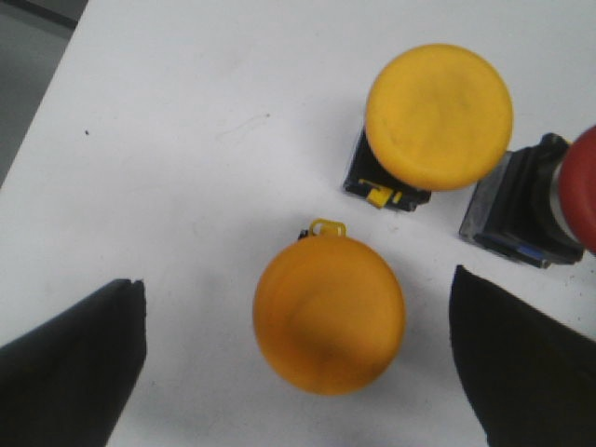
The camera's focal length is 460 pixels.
Question: To get the tool pointing straight at the yellow button near (440, 109), which way do I go and by how much, in inches?
Answer: right: 1.4 in, up: 2.1 in

Question: Is the yellow button near (440, 109) still farther away than 1.5 in along the line the tool tip is pointing?
Answer: nope

